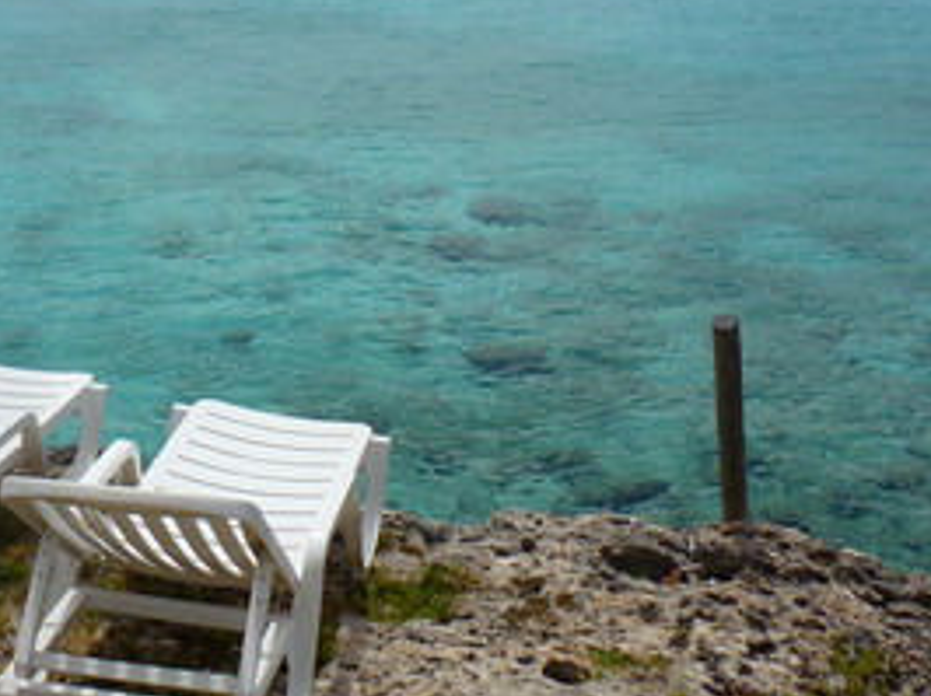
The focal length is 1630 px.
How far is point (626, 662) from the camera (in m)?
5.080
